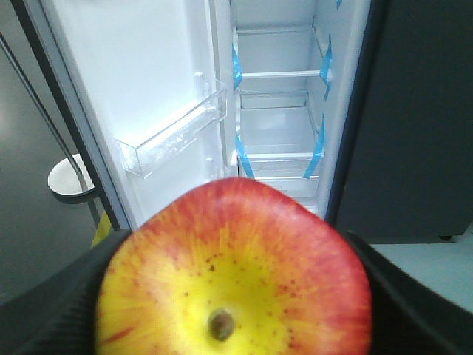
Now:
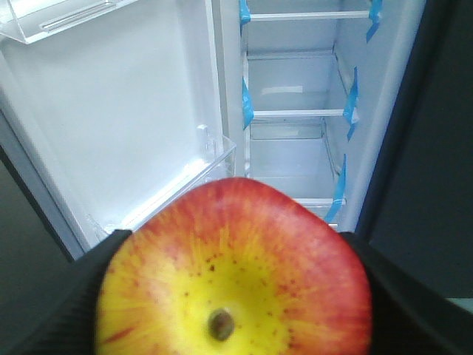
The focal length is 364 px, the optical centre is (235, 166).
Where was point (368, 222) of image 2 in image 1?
[343, 170]
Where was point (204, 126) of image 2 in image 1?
[200, 73]
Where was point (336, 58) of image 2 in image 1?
[315, 30]
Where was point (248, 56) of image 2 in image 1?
[237, 31]
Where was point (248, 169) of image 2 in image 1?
[239, 131]
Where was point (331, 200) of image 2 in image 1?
[311, 154]
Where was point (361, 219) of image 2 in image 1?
[337, 168]
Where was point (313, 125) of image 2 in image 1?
[297, 95]
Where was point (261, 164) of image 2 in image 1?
[251, 130]
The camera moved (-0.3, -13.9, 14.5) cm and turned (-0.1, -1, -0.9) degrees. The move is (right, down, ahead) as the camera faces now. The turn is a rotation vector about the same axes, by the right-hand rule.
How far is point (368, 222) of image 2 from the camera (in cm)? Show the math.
In image 1: (343, 170)
Lens distortion: small
Corrected for the turn = (343, 170) rotated by (0.1, 1, 0.9) degrees = (350, 171)
Shift in y = 171 - 222 = -51 px
Pixels from centre = 171 - 166 = 5 px
Depth = (focal length * move down - pixels from centre * move ahead) / shift = (364 * (-13.9) - 5 * 14.5) / (-51) = (-5059.6 - 72.5) / (-51) = -5132.1 / (-51) = 100.6 cm
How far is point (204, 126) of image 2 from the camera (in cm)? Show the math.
In image 1: (200, 73)
Lens distortion: small
Corrected for the turn = (200, 73) rotated by (0.1, 1, 0.9) degrees = (208, 72)
Shift in y = 72 - 126 = -54 px
Pixels from centre = 72 - 166 = -94 px
Depth = (focal length * move down - pixels from centre * move ahead) / shift = (364 * (-13.9) - (-94) * 14.5) / (-54) = (-5059.6 - (-1363)) / (-54) = -3696.6 / (-54) = 68.5 cm
